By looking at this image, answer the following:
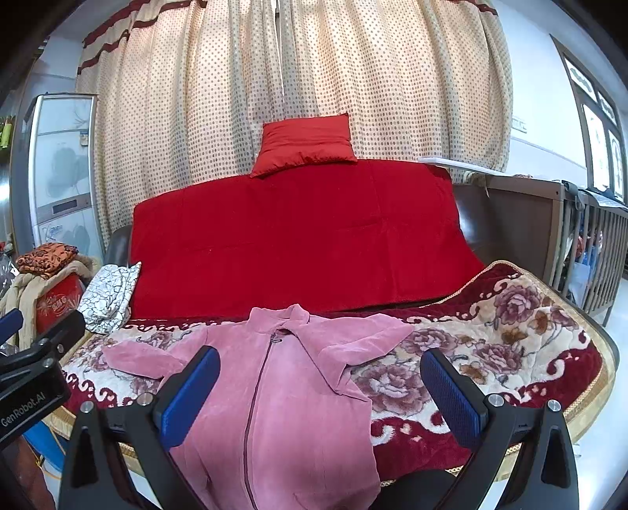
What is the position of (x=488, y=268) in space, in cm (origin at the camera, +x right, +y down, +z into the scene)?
(53.3, -2.4, 62.1)

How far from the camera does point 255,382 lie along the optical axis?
0.415 metres

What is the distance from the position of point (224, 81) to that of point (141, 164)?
2.027 feet

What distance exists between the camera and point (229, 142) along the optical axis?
0.964 m

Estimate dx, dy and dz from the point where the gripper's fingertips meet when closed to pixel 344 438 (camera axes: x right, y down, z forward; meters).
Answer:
(0.038, 0.210, 0.172)

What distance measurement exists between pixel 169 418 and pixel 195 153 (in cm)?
123.6

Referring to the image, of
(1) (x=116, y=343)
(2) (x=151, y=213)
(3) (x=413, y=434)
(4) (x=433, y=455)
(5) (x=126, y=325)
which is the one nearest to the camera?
(4) (x=433, y=455)

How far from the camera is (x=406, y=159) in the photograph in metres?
0.983

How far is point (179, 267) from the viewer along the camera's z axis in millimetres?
797

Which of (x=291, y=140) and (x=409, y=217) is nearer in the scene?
(x=409, y=217)

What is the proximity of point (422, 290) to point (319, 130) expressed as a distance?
77.5cm

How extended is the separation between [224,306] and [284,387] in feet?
1.454

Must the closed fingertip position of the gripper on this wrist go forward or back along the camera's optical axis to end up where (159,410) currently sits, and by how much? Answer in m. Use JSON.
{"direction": "back", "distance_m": 0.069}

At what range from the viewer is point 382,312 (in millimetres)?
677

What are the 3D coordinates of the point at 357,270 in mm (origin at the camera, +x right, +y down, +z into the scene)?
(120, -15, 739)

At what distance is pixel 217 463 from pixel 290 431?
0.443ft

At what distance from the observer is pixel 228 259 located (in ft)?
2.594

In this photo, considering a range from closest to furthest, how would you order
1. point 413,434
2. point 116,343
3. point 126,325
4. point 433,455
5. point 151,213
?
point 433,455, point 413,434, point 116,343, point 126,325, point 151,213

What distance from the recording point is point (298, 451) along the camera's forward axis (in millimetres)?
286

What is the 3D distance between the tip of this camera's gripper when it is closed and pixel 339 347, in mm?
319

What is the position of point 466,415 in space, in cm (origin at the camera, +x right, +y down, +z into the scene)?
(5.2, 4.9, 6.2)

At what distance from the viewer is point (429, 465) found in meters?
0.238

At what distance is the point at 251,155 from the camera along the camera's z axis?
1.004 metres

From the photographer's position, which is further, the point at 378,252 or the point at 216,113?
the point at 216,113

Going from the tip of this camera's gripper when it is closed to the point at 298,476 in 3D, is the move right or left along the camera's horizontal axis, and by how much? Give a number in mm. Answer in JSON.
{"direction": "left", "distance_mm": 29}

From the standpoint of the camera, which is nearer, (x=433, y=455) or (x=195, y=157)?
(x=433, y=455)

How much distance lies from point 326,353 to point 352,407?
4.29 inches
